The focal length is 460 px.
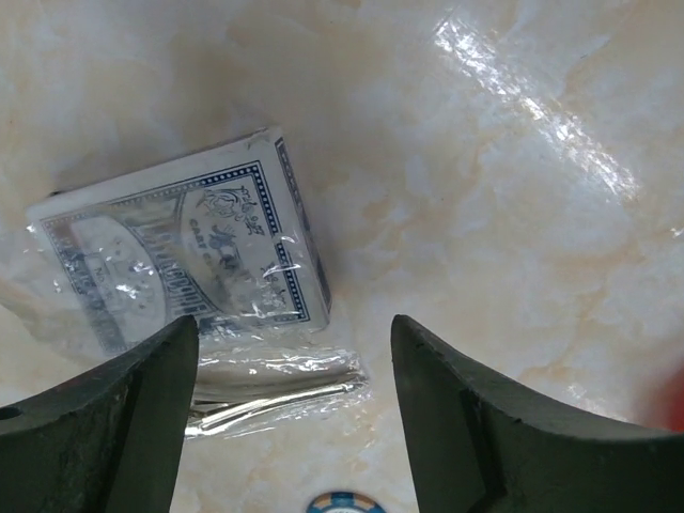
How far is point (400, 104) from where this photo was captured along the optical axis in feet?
0.471

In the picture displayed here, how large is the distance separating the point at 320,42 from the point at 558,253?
0.103 metres

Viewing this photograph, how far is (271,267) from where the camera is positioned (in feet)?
0.484

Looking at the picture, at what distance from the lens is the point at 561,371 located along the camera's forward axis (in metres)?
0.177

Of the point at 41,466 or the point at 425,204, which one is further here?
the point at 425,204

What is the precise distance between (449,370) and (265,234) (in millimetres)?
71

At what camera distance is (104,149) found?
15.5cm

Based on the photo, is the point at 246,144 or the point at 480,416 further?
the point at 246,144

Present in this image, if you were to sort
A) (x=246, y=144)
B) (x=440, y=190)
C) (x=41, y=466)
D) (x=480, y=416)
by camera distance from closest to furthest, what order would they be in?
(x=41, y=466)
(x=480, y=416)
(x=246, y=144)
(x=440, y=190)

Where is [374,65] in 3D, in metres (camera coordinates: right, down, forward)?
(0.009, -0.057, 0.140)

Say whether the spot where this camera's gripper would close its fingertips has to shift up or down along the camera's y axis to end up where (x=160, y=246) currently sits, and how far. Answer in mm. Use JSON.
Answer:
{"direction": "up", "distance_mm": 25}

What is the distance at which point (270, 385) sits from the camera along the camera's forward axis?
0.185m

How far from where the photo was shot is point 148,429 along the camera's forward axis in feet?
0.315

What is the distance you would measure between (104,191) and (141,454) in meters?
0.087

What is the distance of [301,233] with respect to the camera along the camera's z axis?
144mm

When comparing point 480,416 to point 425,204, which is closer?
point 480,416

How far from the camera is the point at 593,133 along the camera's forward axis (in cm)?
14.4

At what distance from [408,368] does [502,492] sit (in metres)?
0.058

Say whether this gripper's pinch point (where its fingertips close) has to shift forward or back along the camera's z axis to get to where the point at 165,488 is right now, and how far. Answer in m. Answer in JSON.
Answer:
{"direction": "back", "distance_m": 0.040}

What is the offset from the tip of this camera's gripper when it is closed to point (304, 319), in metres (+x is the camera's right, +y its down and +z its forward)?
(0.002, 0.000, 0.009)

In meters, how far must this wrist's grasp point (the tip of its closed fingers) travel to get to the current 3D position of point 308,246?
0.025

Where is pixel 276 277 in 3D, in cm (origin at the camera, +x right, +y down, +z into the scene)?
(-2.2, 0.7, 14.9)

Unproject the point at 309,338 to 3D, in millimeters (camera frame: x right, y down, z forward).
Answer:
(-13, 31, 173)

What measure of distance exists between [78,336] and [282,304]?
9.9 cm

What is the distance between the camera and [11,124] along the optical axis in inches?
6.04

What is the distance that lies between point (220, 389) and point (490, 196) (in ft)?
0.420

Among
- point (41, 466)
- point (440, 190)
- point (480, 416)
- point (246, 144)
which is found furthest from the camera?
point (440, 190)
